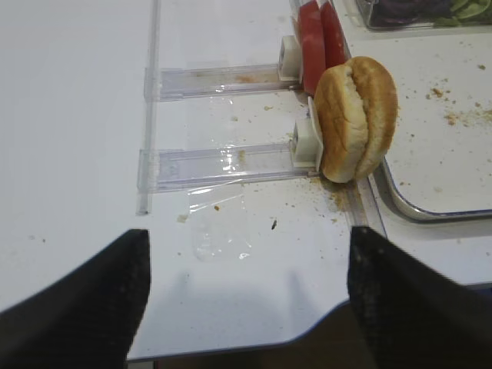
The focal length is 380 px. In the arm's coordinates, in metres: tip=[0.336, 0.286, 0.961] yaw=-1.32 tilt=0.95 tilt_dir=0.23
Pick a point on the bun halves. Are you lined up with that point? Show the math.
Bun halves: at (356, 119)
Spot straight below the gripper: (243, 335)
Error right in the image ≈ 0.074 m
Error up in the image ≈ 0.117 m
Image right, in the arm's axes = (cos(yaw), sin(yaw)) = (cos(-1.32), sin(-1.32)) = (0.248, -0.969)
Image up, in the arm's axes = (-sin(yaw), cos(yaw)) = (0.969, 0.248)
Move = error right × image right + error up × image up = 0.074 × (0.248, -0.969) + 0.117 × (0.969, 0.248) = (0.132, -0.043) m
Goal = tip + move = (0.336, 0.286) + (0.132, -0.043) = (0.468, 0.243) m
Length of the move = √(0.132² + (-0.043)²) = 0.139 m
Lined up (within 0.02 m)? 0.139 ≥ 0.02, so no
